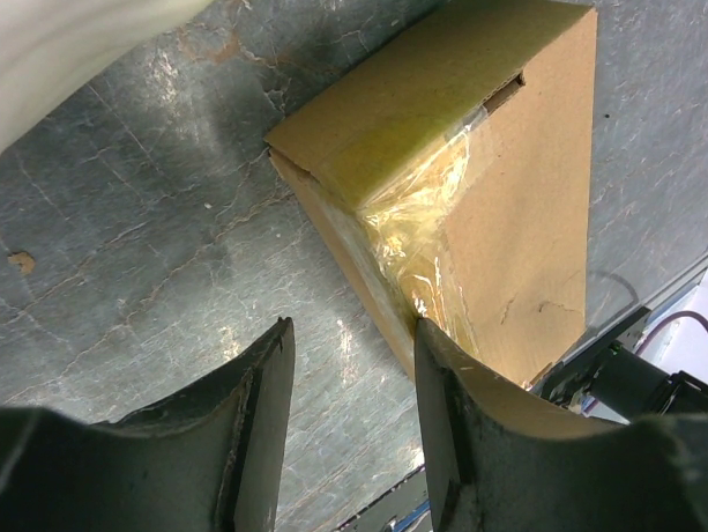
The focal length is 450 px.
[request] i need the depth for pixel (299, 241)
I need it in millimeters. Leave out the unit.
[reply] 170
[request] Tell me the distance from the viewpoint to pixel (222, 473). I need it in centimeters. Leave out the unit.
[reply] 7.4
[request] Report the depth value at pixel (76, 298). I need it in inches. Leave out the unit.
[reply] 5.1
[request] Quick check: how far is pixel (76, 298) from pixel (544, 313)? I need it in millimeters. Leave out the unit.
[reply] 189
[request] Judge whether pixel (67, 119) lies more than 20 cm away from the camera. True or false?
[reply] False.
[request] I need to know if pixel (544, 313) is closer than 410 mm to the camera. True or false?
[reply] True.
